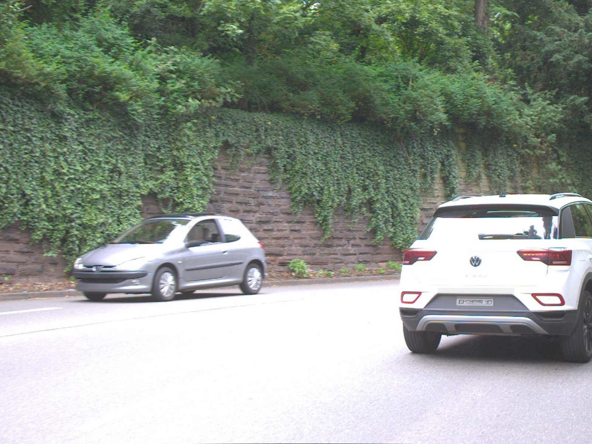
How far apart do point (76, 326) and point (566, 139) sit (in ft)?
81.5

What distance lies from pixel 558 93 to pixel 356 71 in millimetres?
7535

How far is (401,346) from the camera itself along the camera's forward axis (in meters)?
11.8

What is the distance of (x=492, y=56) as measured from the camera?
3688 cm

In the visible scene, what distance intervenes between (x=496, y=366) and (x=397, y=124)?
67.5 feet

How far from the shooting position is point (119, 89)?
82.4ft

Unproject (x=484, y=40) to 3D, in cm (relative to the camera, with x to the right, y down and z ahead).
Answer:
(539, -515, 3619)

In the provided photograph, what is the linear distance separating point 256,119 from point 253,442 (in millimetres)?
20490

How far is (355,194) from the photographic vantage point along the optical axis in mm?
30316

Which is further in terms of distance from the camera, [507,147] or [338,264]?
[507,147]

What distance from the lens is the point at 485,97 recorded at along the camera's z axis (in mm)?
33361

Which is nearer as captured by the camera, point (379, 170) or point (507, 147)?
point (379, 170)

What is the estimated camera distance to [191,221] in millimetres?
21787

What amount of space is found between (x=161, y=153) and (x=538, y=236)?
15581mm

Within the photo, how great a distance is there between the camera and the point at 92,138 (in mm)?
24362

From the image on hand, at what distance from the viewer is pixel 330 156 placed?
29639 mm

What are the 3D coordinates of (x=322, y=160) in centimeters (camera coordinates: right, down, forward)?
(61, -141, 2931)

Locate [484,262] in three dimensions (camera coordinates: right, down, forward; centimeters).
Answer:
(164, 36, 1106)

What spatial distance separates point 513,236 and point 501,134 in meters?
24.4

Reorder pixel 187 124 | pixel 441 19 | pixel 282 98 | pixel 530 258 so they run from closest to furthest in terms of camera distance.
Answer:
pixel 530 258 < pixel 187 124 < pixel 282 98 < pixel 441 19

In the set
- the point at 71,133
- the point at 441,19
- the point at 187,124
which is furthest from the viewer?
the point at 441,19

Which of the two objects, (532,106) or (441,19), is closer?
(441,19)

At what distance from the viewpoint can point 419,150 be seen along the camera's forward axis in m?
32.2
